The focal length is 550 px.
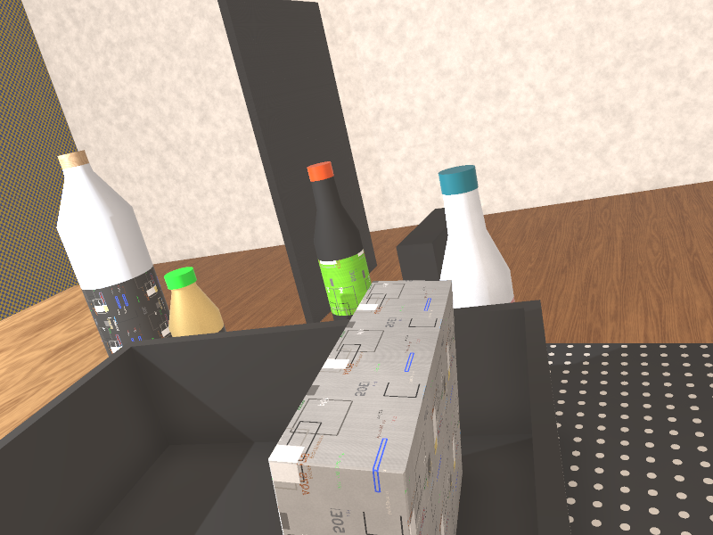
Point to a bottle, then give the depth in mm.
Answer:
(110, 258), 646 mm

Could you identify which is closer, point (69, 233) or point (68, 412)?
point (68, 412)

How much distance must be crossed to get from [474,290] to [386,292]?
10.3cm

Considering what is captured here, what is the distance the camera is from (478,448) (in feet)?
1.53

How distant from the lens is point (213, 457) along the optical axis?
54.1 centimetres

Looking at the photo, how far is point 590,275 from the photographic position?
2.40 m

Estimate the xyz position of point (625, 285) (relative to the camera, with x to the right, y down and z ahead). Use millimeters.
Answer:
(1086, 74, 2232)

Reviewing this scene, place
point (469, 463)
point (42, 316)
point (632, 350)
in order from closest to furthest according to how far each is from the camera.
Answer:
point (469, 463) < point (632, 350) < point (42, 316)

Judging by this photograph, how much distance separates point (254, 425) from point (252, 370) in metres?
0.06

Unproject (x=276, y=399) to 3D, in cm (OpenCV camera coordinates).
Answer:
(-7.6, 12.5, 52.3)

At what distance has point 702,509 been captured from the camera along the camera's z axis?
0.37m

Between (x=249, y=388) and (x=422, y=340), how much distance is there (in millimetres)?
270

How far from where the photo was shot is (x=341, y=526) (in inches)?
8.98

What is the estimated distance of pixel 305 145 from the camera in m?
2.57

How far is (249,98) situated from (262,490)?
78.59 inches

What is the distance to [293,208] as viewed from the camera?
2.45 meters

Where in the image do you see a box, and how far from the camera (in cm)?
(379, 423), 24.0 cm

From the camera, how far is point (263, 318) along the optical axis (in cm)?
279.9

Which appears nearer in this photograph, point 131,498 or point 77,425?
point 77,425
